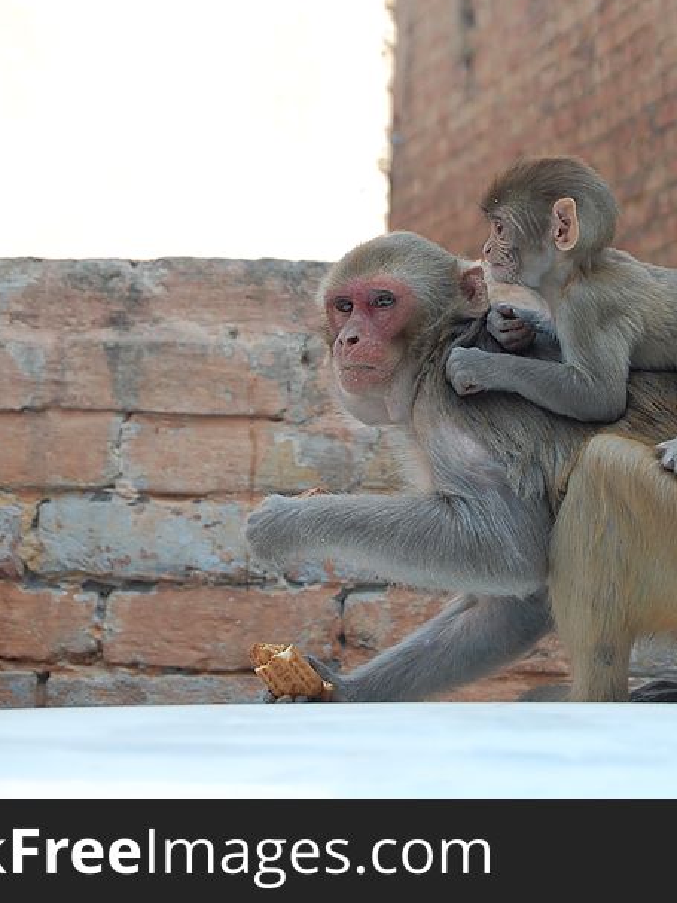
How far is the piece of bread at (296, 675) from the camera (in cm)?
352.0
